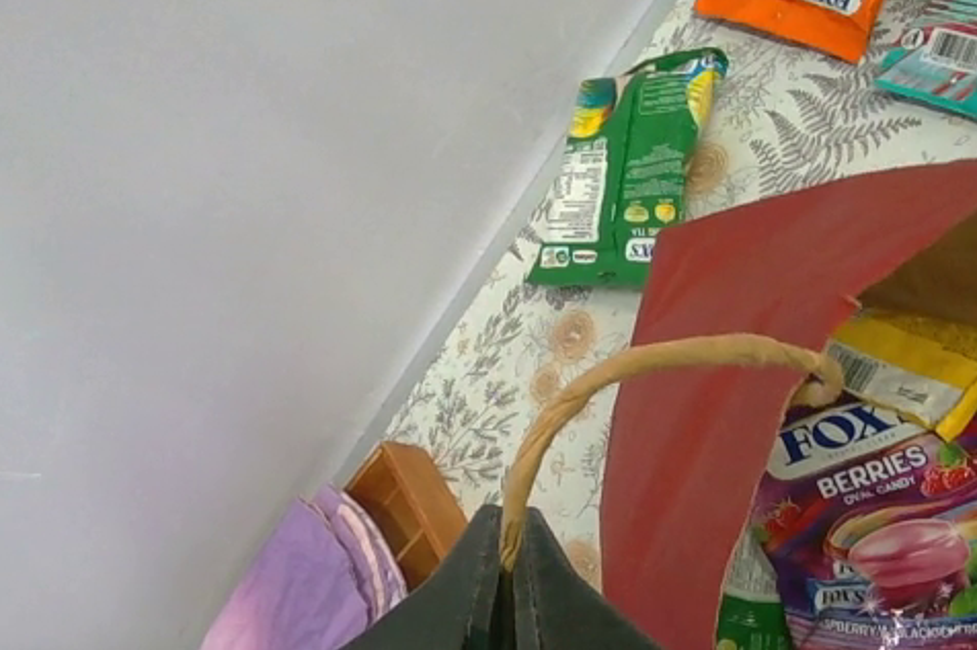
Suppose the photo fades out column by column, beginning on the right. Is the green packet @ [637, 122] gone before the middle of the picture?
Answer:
yes
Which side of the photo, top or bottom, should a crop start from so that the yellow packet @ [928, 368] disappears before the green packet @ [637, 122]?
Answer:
bottom
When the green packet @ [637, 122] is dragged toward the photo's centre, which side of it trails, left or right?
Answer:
right
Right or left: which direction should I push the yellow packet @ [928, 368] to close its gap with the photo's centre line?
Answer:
left
